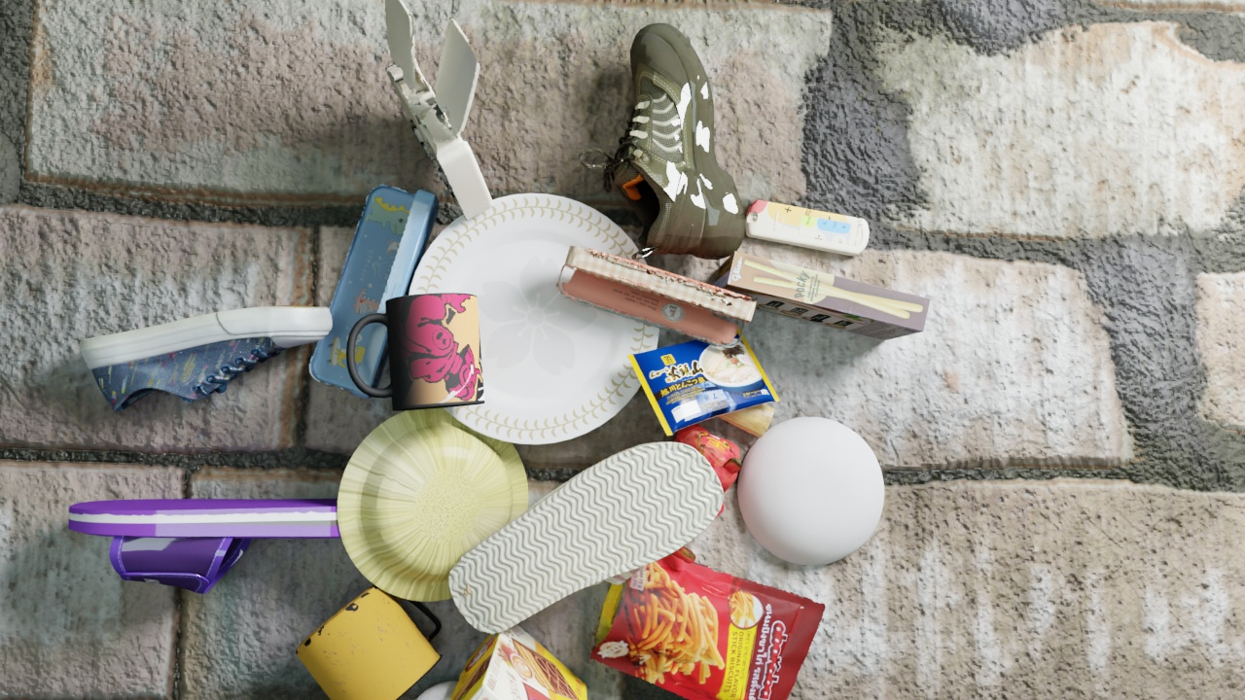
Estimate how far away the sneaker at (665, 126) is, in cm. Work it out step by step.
Opposite edges: (647, 25), (710, 259)
Real size parallel to the image plane ≈ 23.4 cm
Apparent size = √((710 − 647)² + (259 − 25)²) = 242 px
Focal length ≈ 890 px
Depth = focal length × real size ÷ apparent size = 890 × 23.4 ÷ 242 = 86.1 cm
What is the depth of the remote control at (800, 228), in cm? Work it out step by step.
Opposite edges: (745, 217), (869, 239)
Real size parallel to the image plane ≈ 12.9 cm
Apparent size = √((869 − 745)² + (239 − 217)²) = 126 px
Depth = focal length × real size ÷ apparent size = 890 × 12.9 ÷ 126 = 91.1 cm
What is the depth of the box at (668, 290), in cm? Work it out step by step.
Opposite edges: (565, 261), (751, 321)
Real size parallel to the image plane ≈ 18.3 cm
Apparent size = √((751 − 565)² + (321 − 261)²) = 195 px
Depth = focal length × real size ÷ apparent size = 890 × 18.3 ÷ 195 = 83.5 cm
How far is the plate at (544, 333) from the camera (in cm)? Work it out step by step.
Opposite edges: (534, 193), (534, 445)
Real size parallel to the image plane ≈ 24.4 cm
Apparent size = 445 − 193 = 252 px
Depth = focal length × real size ÷ apparent size = 890 × 24.4 ÷ 252 = 86.2 cm
